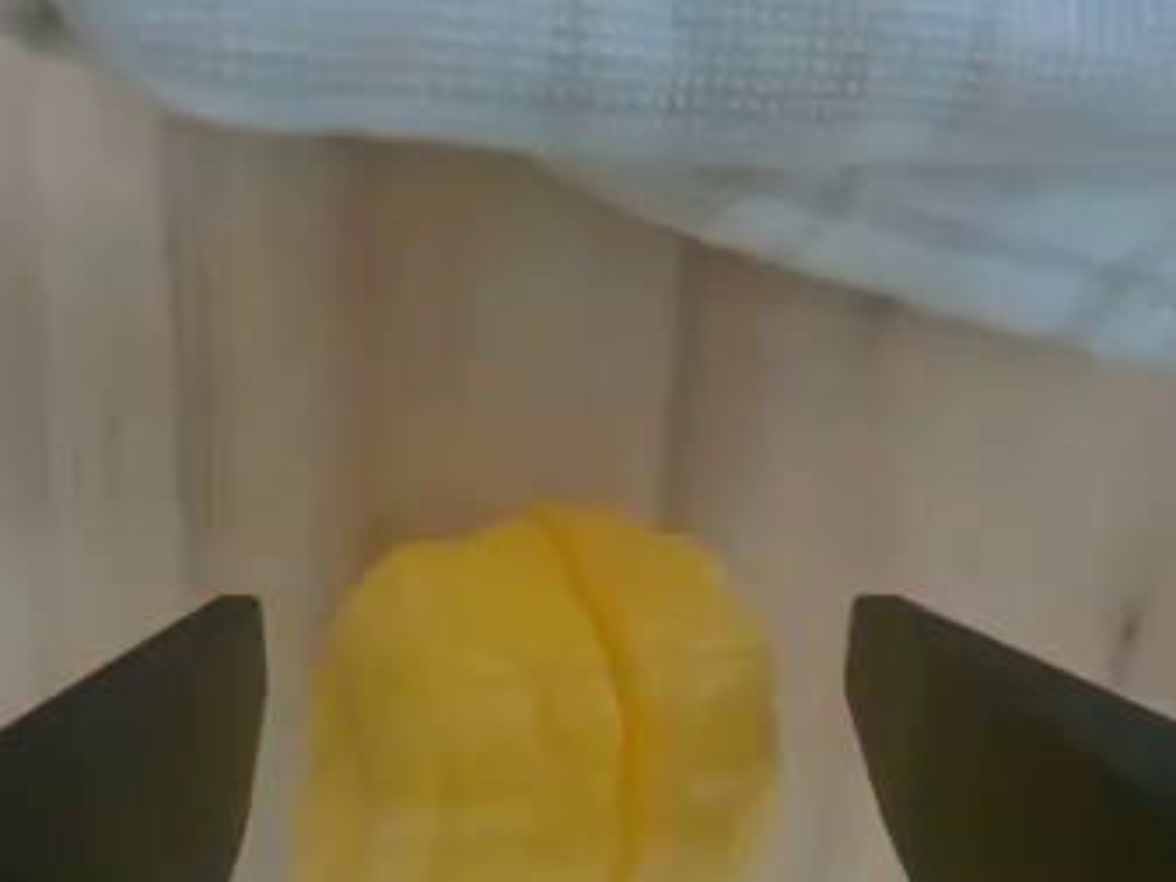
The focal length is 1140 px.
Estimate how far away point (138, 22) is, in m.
0.078
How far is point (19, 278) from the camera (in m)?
0.123
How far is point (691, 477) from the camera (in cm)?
13.8
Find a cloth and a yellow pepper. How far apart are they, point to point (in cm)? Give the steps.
Cloth: pixel (992, 50), depth ≈ 9.9 cm
Yellow pepper: pixel (540, 782), depth ≈ 9.8 cm
Difference in the image plane ≈ 7.5 cm
Depth difference = 9.9 − 9.8 = 0.1 cm
Straight-line distance = √(difference in the image plane² + depth difference²) = √(7.5² + 0.1²) = 7.5 cm
